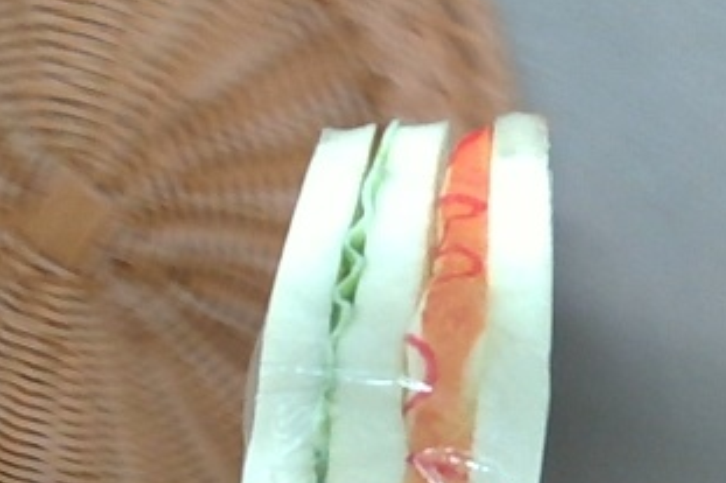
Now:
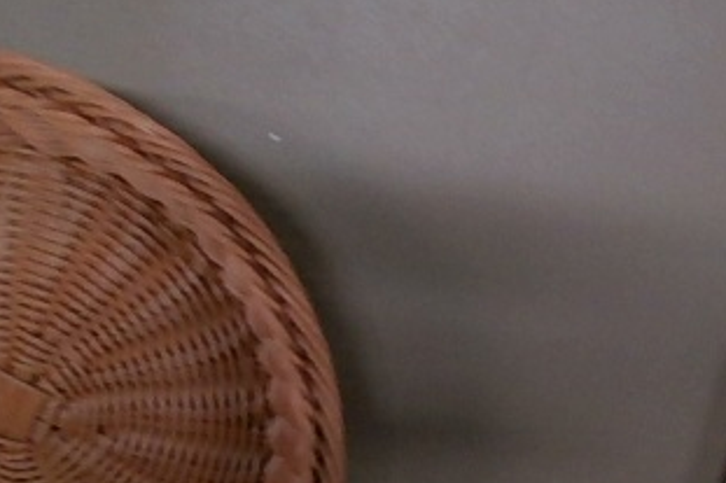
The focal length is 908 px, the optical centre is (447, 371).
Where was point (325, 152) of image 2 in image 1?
out of view
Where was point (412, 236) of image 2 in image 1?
[650, 94]
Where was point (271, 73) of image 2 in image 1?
out of view
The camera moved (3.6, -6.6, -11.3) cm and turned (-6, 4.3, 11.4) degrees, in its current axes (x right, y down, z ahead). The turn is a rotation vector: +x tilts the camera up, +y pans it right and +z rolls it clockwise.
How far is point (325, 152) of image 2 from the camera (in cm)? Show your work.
In image 1: out of view, so can't triangulate
Depth ~ 37.5 cm
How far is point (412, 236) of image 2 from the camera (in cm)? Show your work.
In image 1: (650, 94)
Lens distortion: small
With the camera's turn undone = (650, 94) rotated by (6, -4.3, -11.4) degrees = (517, -39)
Disparity in y = -39 - 236 = -275 px
Pixels from centre = -39 - 371 = -410 px
Depth = (focal length * move down - pixels from centre * move ahead) / disparity = (908 * (-6.6) - (-410) * (-11.3)) / (-275) = (-5992.8 - 4633) / (-275) = -10625.8 / (-275) = 38.6 cm
